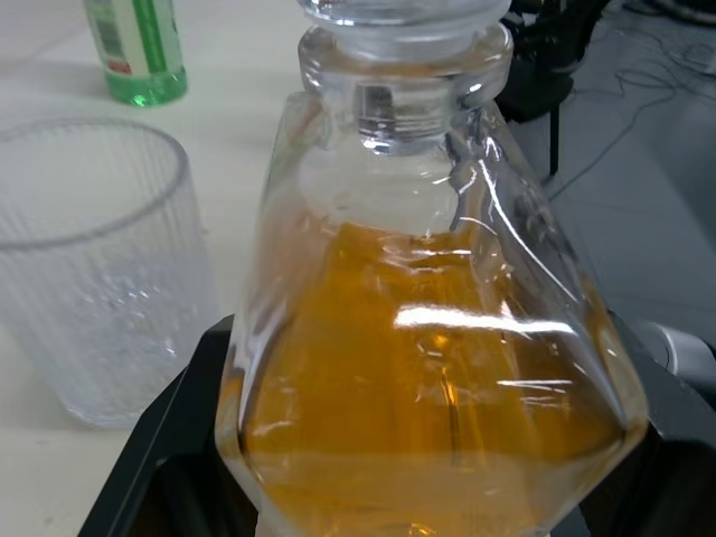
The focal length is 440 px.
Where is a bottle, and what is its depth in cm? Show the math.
Position in the image: (135, 34)
Endpoints: (99, 56), (178, 41)
Span in the image = sqrt((178 - 99)**2 + (56 - 41)**2) = 80 px
Actual span ~ 5.9 cm
Depth = focal length * actual span / span in the image = 440 * 5.9 / 80 = 32.5 cm
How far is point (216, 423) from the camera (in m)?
0.063
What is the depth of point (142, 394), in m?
0.152
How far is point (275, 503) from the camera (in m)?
0.064
